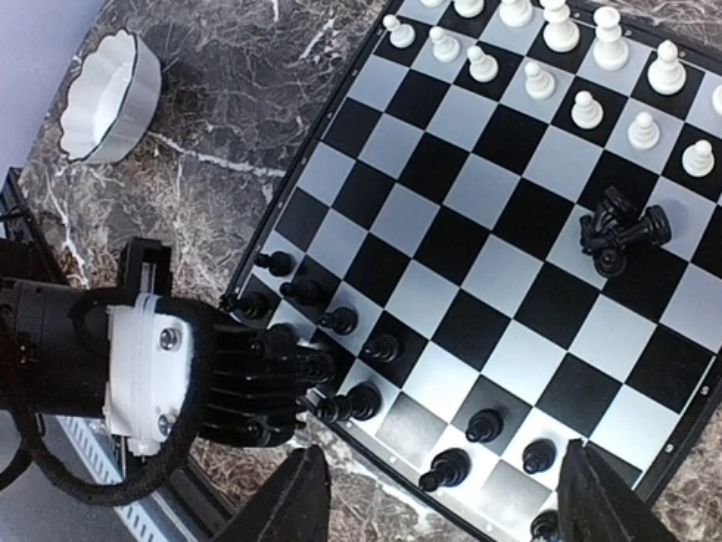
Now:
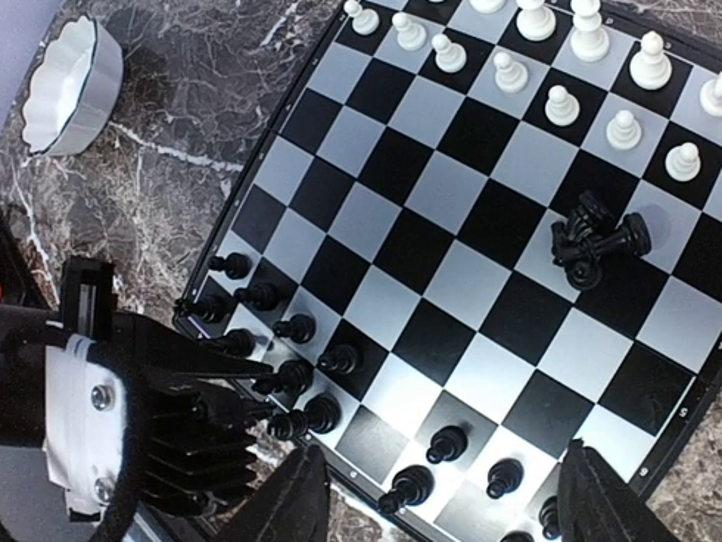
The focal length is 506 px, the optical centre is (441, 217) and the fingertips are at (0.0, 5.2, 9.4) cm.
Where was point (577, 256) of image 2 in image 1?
[604, 245]
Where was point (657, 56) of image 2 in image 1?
[673, 63]
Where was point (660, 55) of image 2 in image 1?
[675, 62]
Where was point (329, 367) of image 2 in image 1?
[371, 355]
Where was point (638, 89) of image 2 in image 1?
[656, 94]
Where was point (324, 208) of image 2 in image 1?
[366, 208]
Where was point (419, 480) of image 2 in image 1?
[457, 462]
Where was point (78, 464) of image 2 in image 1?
[142, 409]
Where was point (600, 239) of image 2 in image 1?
[624, 229]
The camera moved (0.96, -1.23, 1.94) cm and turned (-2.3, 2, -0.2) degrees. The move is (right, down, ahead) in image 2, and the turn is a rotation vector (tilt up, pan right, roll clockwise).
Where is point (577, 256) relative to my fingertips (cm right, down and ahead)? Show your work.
In image 1: (604, 245)
Lens distortion: small
Without the rotation = (604, 245) rotated by (2.3, -2, 0.2) degrees = (584, 225)
Parallax in y = 225 − 256 = -31 px
Pixels from centre = 225 − 217 = 8 px
Depth = (focal length × move down − pixels from centre × move ahead) / parallax = (506 × (-1.23) − 8 × 1.94) / (-31) = (-622.38 − 15.52) / (-31) = -637.9 / (-31) = 20.6 cm
Right of the camera ≈ 5.7 cm
Down from the camera ≈ 1.6 cm
Offset = (right, down, depth) − fingertips = (5.7, 1.6, 20.6) − (0.0, 5.2, 9.4) = (5.7, -3.6, 11.2) cm
Between the fingers? no
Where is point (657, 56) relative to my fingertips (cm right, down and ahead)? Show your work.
In image 1: (673, 63)
Lens distortion: too large to triangulate
Depth by eye ≈ 19.6 cm
Right of the camera ≈ 9.3 cm
Down from the camera ≈ -6.9 cm
Offset = (right, down, depth) − fingertips = (9.3, -6.9, 19.6) − (0.0, 5.2, 9.4) = (9.3, -12.1, 10.2) cm
Between the fingers? no
